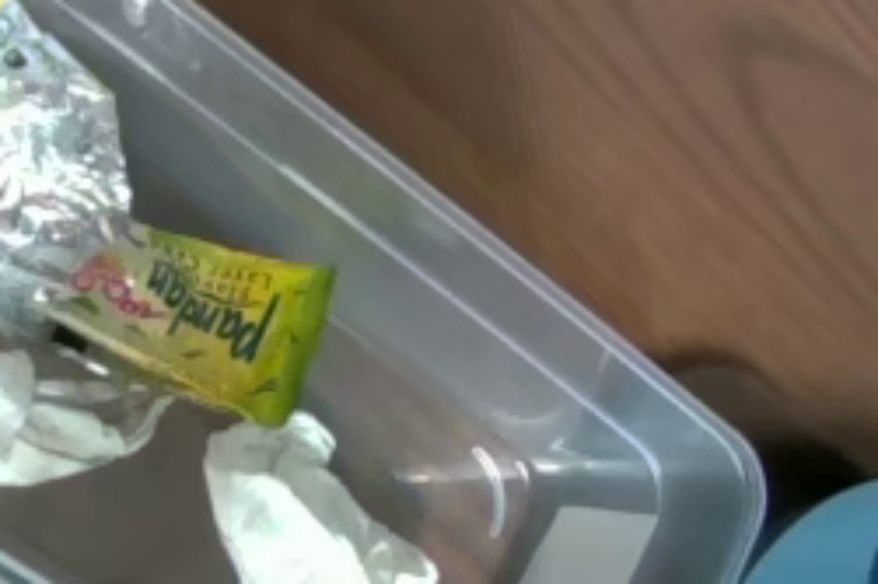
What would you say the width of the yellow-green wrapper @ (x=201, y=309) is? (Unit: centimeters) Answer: 6.8
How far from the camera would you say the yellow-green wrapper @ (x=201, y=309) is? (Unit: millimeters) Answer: 322
